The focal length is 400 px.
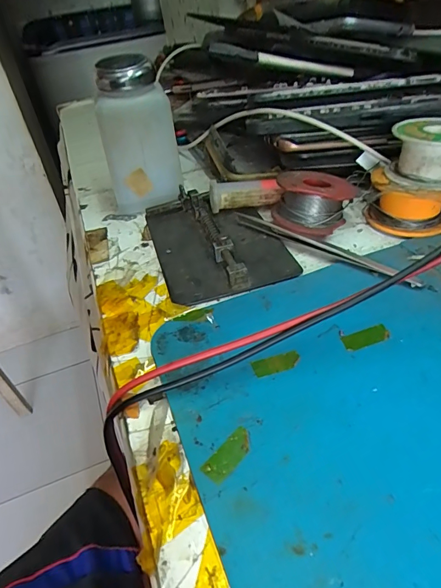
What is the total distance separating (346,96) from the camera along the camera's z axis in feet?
0.978

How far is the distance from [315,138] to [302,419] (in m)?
0.215

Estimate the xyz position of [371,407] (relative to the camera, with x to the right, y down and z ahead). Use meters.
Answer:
(0.063, 0.047, 0.166)

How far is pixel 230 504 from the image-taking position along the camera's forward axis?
141 millimetres

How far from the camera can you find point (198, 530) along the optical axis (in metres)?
0.137

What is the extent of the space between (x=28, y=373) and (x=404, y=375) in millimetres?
1506

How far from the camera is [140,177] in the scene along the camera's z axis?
29.4 centimetres

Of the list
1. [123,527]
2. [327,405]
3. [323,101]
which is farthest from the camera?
[123,527]

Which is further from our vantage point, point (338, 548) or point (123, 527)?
point (123, 527)

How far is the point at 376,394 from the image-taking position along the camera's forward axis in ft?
0.560

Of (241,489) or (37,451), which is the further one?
(37,451)

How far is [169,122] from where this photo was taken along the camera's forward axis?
27.4 centimetres

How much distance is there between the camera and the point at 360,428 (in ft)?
0.526

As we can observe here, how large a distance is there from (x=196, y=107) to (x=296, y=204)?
0.188 meters

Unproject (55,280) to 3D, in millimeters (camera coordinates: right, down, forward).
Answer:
(-601, -51, 1467)

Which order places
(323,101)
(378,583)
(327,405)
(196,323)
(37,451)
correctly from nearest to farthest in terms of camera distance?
1. (378,583)
2. (327,405)
3. (196,323)
4. (323,101)
5. (37,451)

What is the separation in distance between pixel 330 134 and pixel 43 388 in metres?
1.439

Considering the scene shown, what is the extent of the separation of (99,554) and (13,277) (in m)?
1.266

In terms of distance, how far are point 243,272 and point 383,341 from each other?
82 mm

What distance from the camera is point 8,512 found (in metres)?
1.071

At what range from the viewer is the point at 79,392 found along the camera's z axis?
150.0cm

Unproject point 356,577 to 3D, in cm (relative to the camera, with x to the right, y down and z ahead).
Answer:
(4.1, 8.6, 12.2)

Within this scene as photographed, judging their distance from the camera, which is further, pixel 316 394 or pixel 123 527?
pixel 123 527
